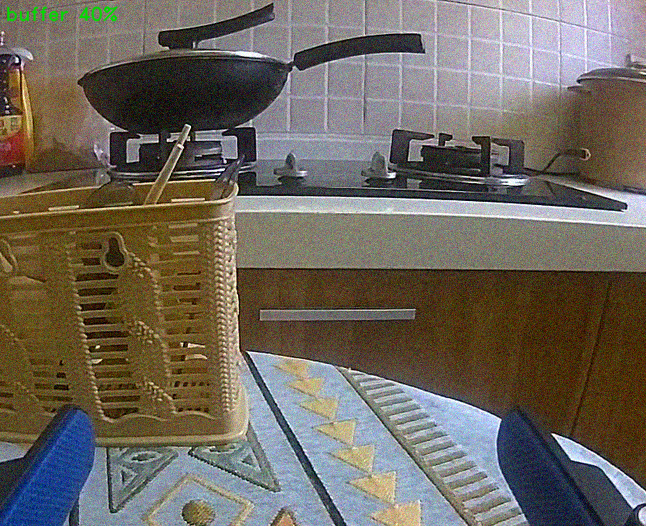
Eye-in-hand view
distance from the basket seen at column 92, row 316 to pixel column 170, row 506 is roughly 109 mm
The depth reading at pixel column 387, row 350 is 476 mm.
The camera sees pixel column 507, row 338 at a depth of 489 mm.
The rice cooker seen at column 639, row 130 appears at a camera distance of 777 mm.
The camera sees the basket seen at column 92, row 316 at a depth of 245 mm.
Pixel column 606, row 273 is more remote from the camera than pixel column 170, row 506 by 246 mm.
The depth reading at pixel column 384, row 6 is 923 mm.
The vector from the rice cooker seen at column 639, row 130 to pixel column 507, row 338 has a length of 594 mm.
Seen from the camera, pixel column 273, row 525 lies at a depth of 222 mm.
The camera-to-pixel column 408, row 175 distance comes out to 687 mm.
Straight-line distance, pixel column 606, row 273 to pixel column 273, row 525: 432 mm.
